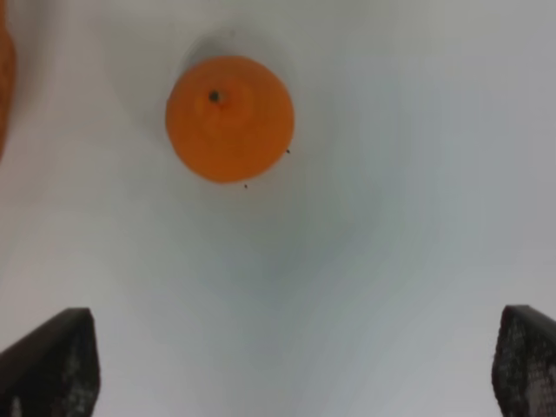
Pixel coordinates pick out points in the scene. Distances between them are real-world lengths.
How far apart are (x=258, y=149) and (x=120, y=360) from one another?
17.3 centimetres

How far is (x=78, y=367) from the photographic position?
0.11 m

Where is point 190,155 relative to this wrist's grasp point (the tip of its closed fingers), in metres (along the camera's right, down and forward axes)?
(-0.059, -0.067, 0.214)

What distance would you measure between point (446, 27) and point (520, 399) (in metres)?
0.34

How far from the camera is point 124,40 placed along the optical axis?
1.310ft

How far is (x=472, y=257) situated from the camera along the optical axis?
0.36m

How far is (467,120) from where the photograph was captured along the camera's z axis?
15.00 inches

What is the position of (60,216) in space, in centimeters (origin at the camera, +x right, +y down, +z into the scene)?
(-15.5, 0.3, 37.8)

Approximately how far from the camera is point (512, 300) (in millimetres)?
360

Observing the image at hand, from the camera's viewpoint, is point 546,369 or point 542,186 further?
point 542,186

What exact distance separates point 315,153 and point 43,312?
22.2 centimetres

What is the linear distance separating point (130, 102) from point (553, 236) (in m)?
0.32

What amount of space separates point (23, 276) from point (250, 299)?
0.16 meters

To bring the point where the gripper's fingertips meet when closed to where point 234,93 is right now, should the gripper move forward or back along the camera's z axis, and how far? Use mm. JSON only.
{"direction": "forward", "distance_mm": 194}

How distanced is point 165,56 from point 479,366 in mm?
314

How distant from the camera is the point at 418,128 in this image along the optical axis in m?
0.38

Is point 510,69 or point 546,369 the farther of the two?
point 510,69

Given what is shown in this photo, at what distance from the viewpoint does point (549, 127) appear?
37.8cm

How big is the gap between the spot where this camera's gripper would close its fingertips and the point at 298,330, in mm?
247

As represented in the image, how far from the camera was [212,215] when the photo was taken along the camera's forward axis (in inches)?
14.77

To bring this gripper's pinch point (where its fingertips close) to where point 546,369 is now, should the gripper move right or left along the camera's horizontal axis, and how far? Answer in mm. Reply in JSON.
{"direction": "right", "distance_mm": 47}

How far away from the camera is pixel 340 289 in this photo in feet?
1.20

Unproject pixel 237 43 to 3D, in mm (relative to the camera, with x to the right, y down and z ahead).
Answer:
(-29, -127, 396)

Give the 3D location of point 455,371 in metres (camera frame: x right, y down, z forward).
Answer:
(0.120, 0.107, 0.354)
